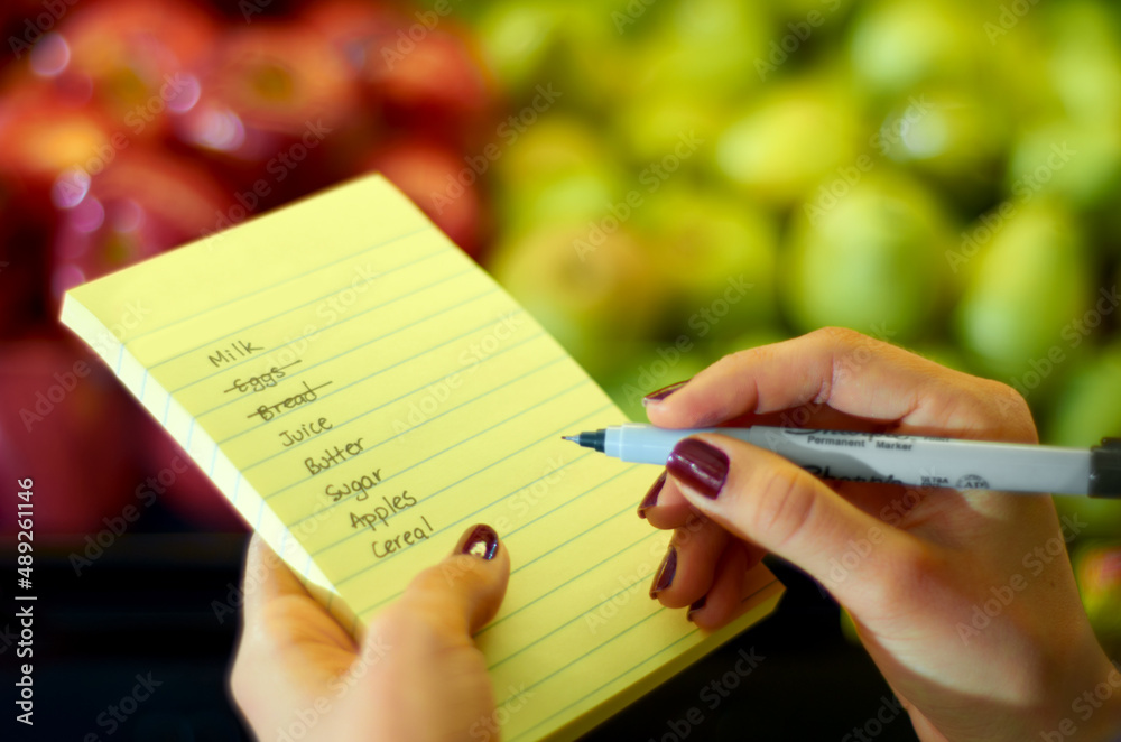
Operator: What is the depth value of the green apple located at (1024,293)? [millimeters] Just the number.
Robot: 399
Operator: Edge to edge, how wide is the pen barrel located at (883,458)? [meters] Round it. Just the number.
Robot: 0.01
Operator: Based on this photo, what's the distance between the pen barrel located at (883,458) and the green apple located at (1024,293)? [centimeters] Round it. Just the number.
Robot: 14
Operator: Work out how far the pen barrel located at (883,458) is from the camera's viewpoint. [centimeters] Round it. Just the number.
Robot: 29
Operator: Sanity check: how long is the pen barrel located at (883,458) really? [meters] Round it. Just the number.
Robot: 0.12
